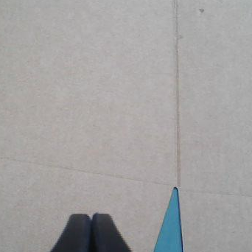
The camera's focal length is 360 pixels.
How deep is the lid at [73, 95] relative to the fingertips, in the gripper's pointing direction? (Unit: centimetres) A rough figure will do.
20 centimetres.
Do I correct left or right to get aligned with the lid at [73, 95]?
Left.
